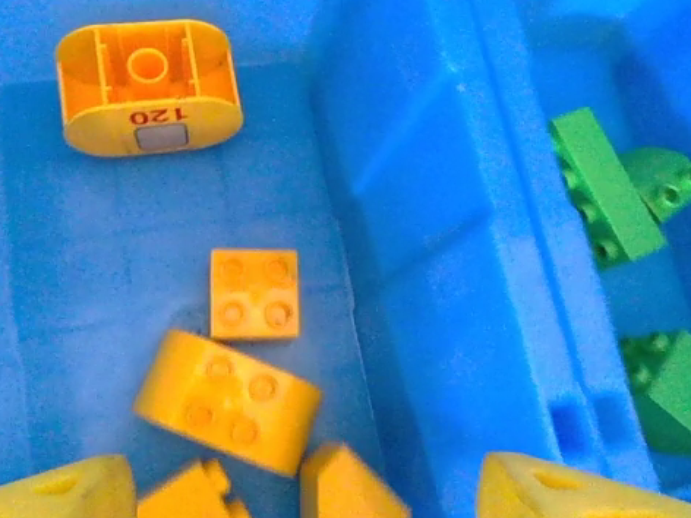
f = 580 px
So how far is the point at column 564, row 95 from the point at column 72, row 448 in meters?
Approximately 0.260 m.
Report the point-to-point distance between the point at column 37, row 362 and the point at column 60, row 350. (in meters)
Approximately 0.009 m.
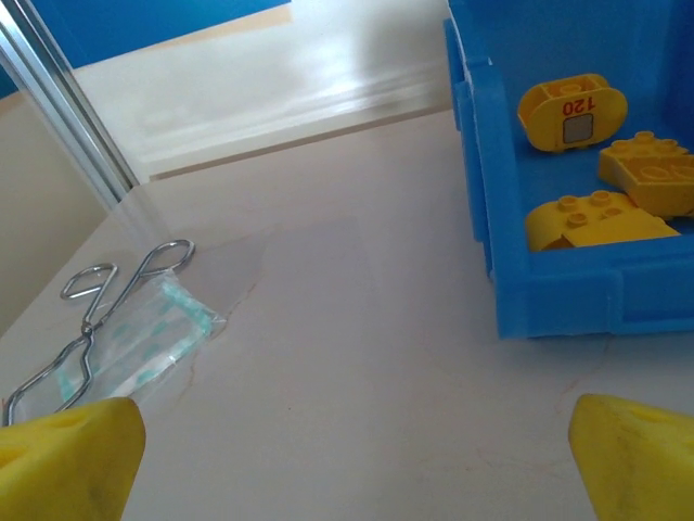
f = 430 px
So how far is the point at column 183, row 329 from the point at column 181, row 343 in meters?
Approximately 0.011 m.
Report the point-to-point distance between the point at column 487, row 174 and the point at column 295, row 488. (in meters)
Approximately 0.142 m.
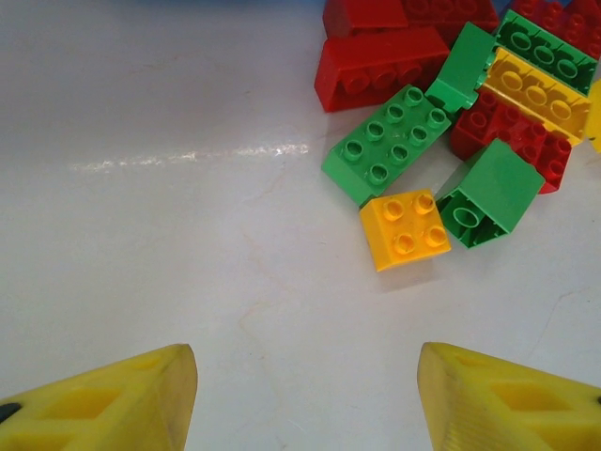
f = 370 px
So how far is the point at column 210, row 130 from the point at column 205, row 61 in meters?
Approximately 0.042 m.
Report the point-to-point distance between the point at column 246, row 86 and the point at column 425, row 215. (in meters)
Approximately 0.115 m.
